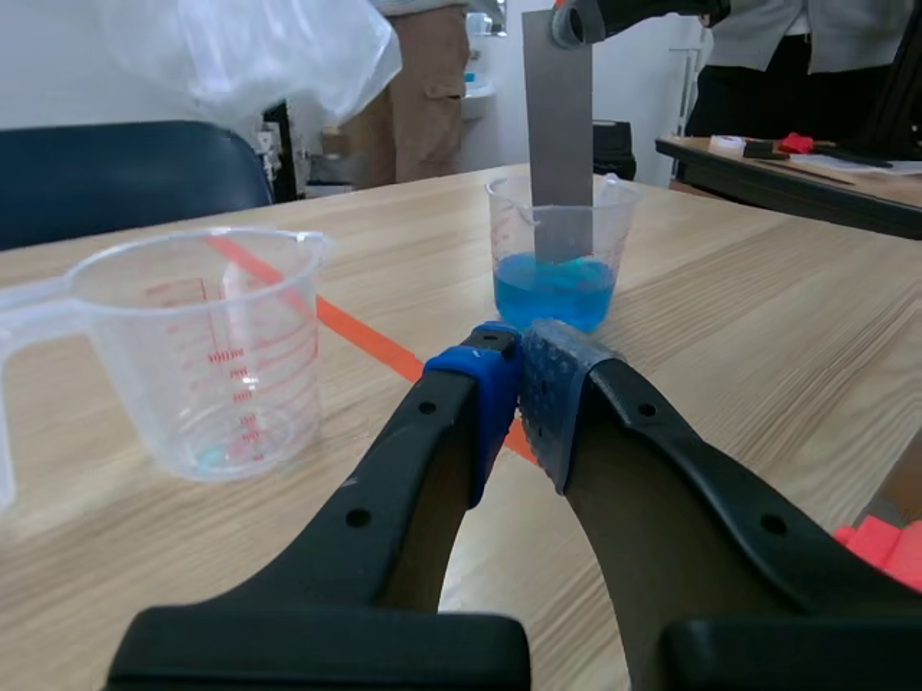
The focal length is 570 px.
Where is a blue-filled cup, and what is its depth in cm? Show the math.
Pixel: (555, 252)
Edge pixels: (493, 254), (621, 254)
Size in pixels = 621 - 493 = 128 px
True size: about 7.8 cm
Distance from the camera = focal length * true size / size in pixels = 570 * 7.8 / 128 = 34.7 cm
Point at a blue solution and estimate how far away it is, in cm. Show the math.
Pixel: (571, 291)
Edge pixels: (495, 290), (612, 295)
Size in pixels = sqrt((612 - 495)^2 + (295 - 290)^2) = 117 px
True size: about 7.3 cm
Distance from the camera = focal length * true size / size in pixels = 570 * 7.3 / 117 = 35.6 cm
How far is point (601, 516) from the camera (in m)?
0.102
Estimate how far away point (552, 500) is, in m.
0.232
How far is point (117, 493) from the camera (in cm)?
22.9
